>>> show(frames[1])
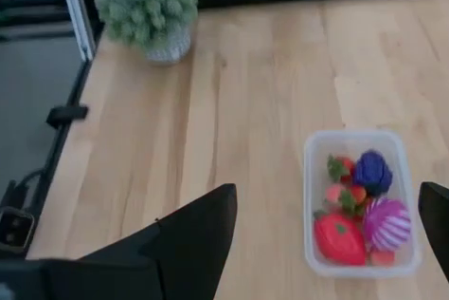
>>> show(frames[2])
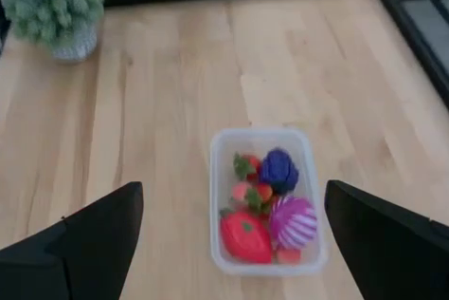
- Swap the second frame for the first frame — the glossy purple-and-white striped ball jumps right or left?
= right
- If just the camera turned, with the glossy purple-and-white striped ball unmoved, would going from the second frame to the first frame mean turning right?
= no
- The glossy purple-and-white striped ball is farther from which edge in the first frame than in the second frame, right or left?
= left
